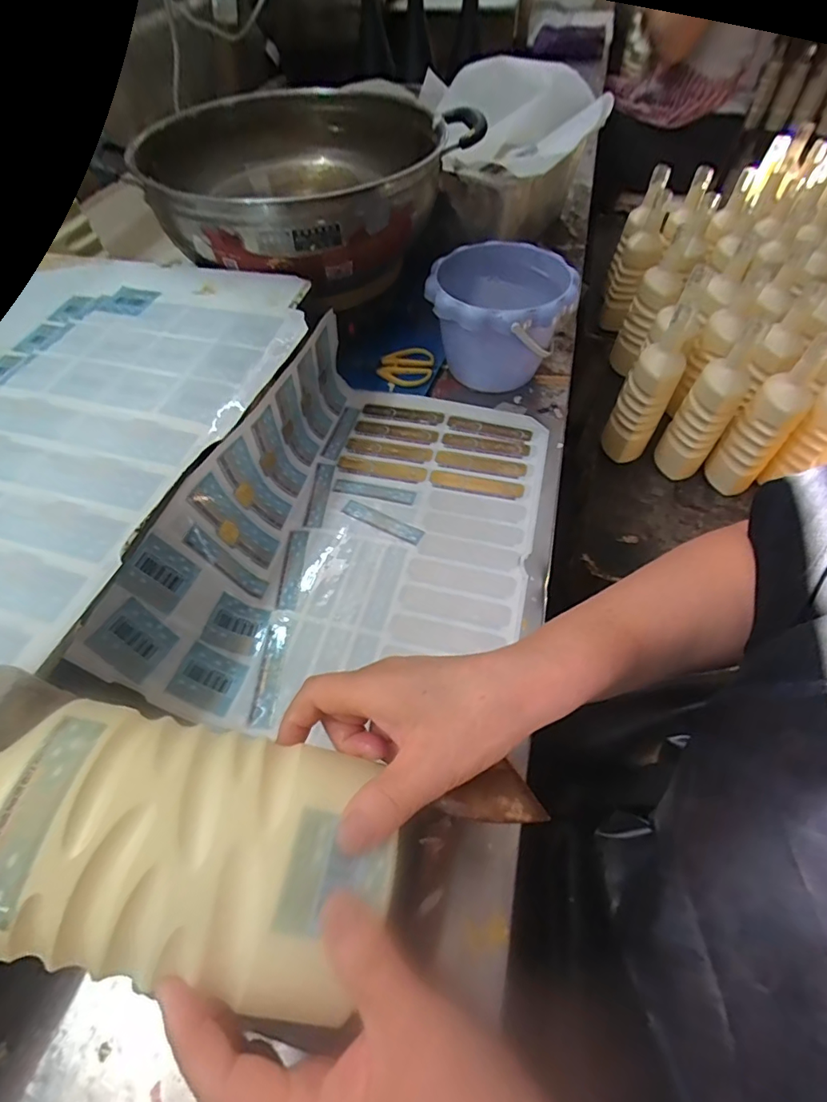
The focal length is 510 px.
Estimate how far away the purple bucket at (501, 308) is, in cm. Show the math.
Edges: (424, 295), (579, 295)
Real size ≈ 17.4 cm
Size in pixels = 579 - 424 = 155 px
Depth = focal length · real size / size in pixels = 510 · 17.4 / 155 = 57.3 cm
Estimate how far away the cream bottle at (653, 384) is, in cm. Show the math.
Edges: (690, 306), (612, 461)
Real size ≈ 27.5 cm
Size in pixels = √((690 - 612)² + (461 - 306)²) = 174 px
Depth = focal length · real size / size in pixels = 510 · 27.5 / 174 = 80.6 cm
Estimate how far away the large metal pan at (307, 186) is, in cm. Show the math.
Edges: (124, 157), (429, 215)
Real size ≈ 34.4 cm
Size in pixels = √((429 - 124)² + (215 - 157)²) = 310 px
Depth = focal length · real size / size in pixels = 510 · 34.4 / 310 = 56.6 cm
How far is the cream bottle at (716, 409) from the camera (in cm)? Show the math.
Edges: (762, 323), (664, 477)
Real size ≈ 27.8 cm
Size in pixels = √((762 - 664)² + (477 - 323)²) = 183 px
Depth = focal length · real size / size in pixels = 510 · 27.8 / 183 = 77.5 cm
